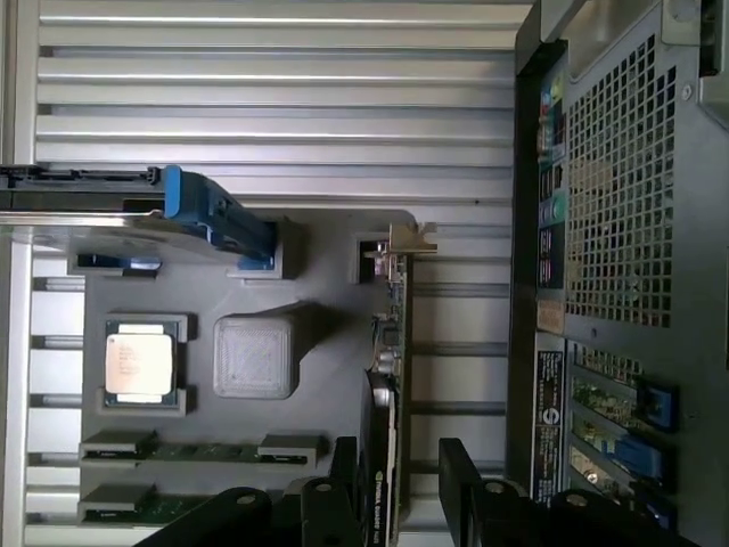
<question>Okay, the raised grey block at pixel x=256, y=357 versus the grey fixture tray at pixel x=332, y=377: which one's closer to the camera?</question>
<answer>the raised grey block</answer>
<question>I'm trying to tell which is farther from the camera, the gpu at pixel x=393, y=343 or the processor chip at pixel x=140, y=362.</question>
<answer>the processor chip</answer>
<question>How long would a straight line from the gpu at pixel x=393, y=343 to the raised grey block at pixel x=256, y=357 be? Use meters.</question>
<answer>0.086 m</answer>
